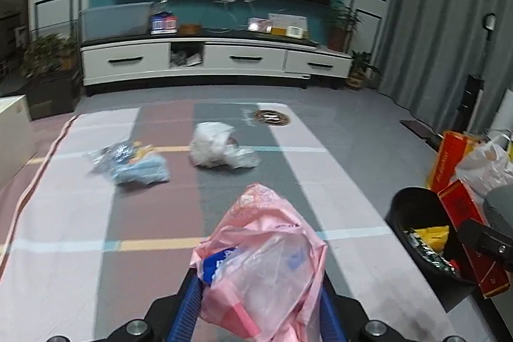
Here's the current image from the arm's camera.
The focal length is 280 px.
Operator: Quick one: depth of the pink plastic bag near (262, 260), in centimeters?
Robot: approximately 9.6cm
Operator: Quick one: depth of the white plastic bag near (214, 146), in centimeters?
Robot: approximately 38.6cm
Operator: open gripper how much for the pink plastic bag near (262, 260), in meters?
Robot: approximately 0.052m
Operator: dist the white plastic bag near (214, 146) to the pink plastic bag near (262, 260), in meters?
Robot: approximately 0.312m
